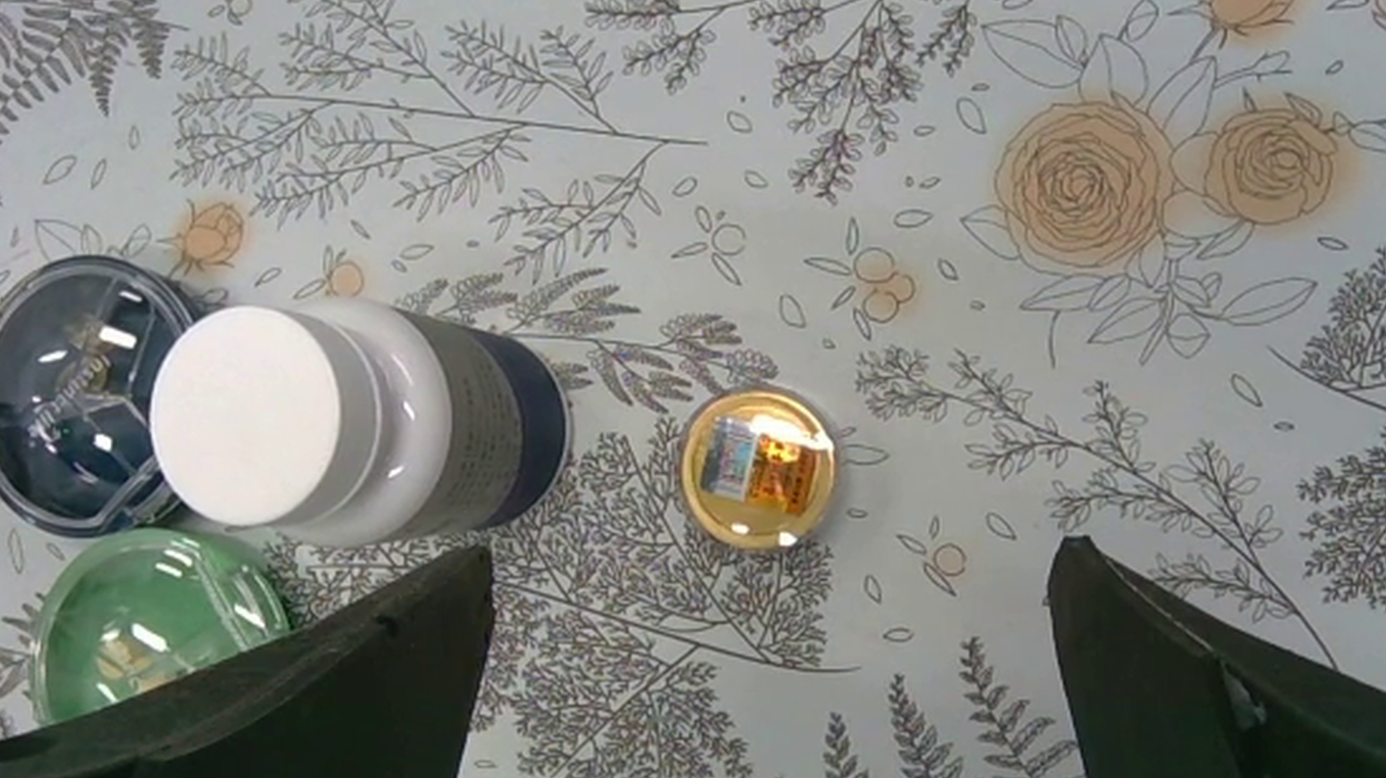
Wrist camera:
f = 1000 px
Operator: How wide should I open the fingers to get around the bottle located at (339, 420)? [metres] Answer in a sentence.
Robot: To grasp the bottle located at (339, 420), the gripper must open about 0.047 metres.
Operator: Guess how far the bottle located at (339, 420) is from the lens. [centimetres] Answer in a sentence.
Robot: The bottle located at (339, 420) has a depth from the camera of 16.8 centimetres.
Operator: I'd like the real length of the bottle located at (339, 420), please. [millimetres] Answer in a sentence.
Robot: Judging from the image, the bottle located at (339, 420) is about 91 millimetres long.
